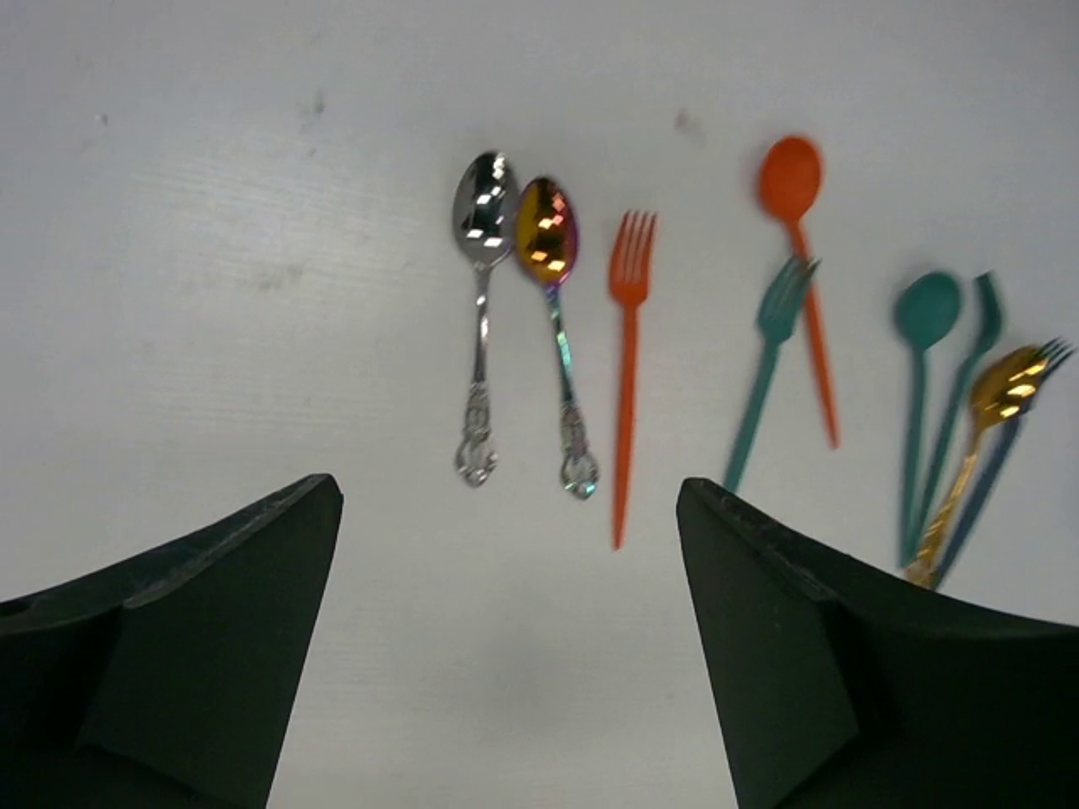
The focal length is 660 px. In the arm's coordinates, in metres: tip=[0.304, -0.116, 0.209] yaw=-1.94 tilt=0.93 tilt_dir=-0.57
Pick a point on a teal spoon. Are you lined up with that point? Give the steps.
Teal spoon: at (917, 388)
Going straight down, the gripper lands at: (428, 458)
Gap right in the picture ≈ 0.285 m
Gap up in the picture ≈ 0.039 m
Picture right, in the arm's axes = (cos(yaw), sin(yaw)) = (cos(-1.94), sin(-1.94)) = (-0.361, -0.933)
Picture up, in the arm's axes = (-sin(yaw), cos(yaw)) = (0.933, -0.361)
Move = gap right × picture right + gap up × picture up = 0.285 × (-0.361, -0.933) + 0.039 × (0.933, -0.361) = (-0.066, -0.280) m
New position = tip + move = (0.304, -0.116) + (-0.066, -0.280) = (0.238, -0.396) m
Distance to move = √((-0.066)² + (-0.280)²) = 0.288 m
Lined up (within 0.02 m)? 0.288 ≥ 0.02, so no
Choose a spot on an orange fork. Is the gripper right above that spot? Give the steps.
Orange fork: at (628, 371)
Going straight down, the gripper lands at: (428, 458)
Gap right in the picture ≈ 0.104 m
Gap up in the picture ≈ 0.045 m
Picture right, in the arm's axes = (cos(yaw), sin(yaw)) = (cos(-1.94), sin(-1.94)) = (-0.361, -0.933)
Picture up, in the arm's axes = (-sin(yaw), cos(yaw)) = (0.933, -0.361)
Move = gap right × picture right + gap up × picture up = 0.104 × (-0.361, -0.933) + 0.045 × (0.933, -0.361) = (0.004, -0.113) m
New position = tip + move = (0.304, -0.116) + (0.004, -0.113) = (0.308, -0.229) m
Distance to move = √(0.004² + (-0.113)²) = 0.113 m
Lined up (within 0.02 m)? 0.113 ≥ 0.02, so no
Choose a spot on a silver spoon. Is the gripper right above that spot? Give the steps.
Silver spoon: at (483, 319)
Going straight down, the gripper lands at: (428, 458)
Gap right in the picture ≈ 0.026 m
Gap up in the picture ≈ 0.070 m
Picture right, in the arm's axes = (cos(yaw), sin(yaw)) = (cos(-1.94), sin(-1.94)) = (-0.361, -0.933)
Picture up, in the arm's axes = (-sin(yaw), cos(yaw)) = (0.933, -0.361)
Move = gap right × picture right + gap up × picture up = 0.026 × (-0.361, -0.933) + 0.070 × (0.933, -0.361) = (0.056, -0.050) m
New position = tip + move = (0.304, -0.116) + (0.056, -0.050) = (0.360, -0.166) m
Distance to move = √(0.056² + (-0.050)²) = 0.075 m
Lined up (within 0.02 m)? 0.075 ≥ 0.02, so no
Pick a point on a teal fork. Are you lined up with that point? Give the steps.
Teal fork: at (762, 388)
Going straight down, the gripper lands at: (428, 458)
Gap right in the picture ≈ 0.184 m
Gap up in the picture ≈ 0.038 m
Picture right, in the arm's axes = (cos(yaw), sin(yaw)) = (cos(-1.94), sin(-1.94)) = (-0.361, -0.933)
Picture up, in the arm's axes = (-sin(yaw), cos(yaw)) = (0.933, -0.361)
Move = gap right × picture right + gap up × picture up = 0.184 × (-0.361, -0.933) + 0.038 × (0.933, -0.361) = (-0.031, -0.185) m
New position = tip + move = (0.304, -0.116) + (-0.031, -0.185) = (0.273, -0.301) m
Distance to move = √((-0.031)² + (-0.185)²) = 0.188 m
Lined up (within 0.02 m)? 0.188 ≥ 0.02, so no
